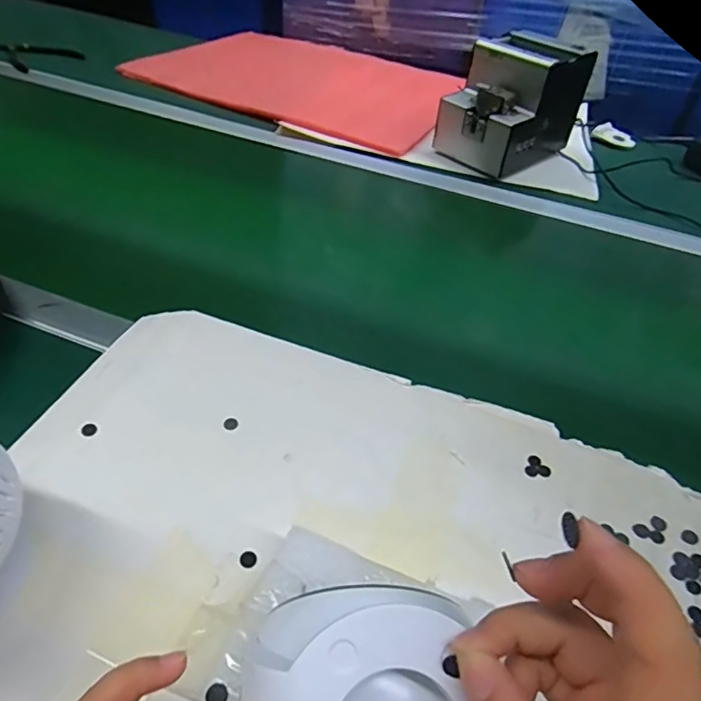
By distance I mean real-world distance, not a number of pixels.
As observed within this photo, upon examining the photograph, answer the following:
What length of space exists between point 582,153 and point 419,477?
689 mm

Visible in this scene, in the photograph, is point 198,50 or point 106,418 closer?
point 106,418

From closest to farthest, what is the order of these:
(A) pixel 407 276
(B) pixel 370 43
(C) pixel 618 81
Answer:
1. (C) pixel 618 81
2. (B) pixel 370 43
3. (A) pixel 407 276

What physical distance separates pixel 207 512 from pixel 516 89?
671mm

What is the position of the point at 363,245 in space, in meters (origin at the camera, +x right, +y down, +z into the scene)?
(0.033, -0.253, 1.283)

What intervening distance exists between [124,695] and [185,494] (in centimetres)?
17.8

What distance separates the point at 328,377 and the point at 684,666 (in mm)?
332

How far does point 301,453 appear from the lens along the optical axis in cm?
39.4

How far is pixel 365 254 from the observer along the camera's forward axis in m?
1.290

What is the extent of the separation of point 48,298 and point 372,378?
308 mm

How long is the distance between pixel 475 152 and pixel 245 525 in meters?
0.620

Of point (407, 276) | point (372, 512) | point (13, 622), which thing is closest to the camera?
point (13, 622)

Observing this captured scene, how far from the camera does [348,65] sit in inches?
41.74

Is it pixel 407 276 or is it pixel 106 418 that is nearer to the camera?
pixel 106 418

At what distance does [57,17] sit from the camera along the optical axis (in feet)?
4.191

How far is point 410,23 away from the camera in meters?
1.045

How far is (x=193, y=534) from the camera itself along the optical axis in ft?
1.131

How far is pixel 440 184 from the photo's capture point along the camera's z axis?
0.740 metres

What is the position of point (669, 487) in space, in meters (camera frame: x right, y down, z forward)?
(0.235, 0.100, 0.391)

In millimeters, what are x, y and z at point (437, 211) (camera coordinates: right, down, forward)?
(199, -317, 1209)

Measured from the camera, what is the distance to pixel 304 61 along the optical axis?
1.044 m

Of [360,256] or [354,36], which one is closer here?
[354,36]

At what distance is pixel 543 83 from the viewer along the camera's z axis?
0.699m
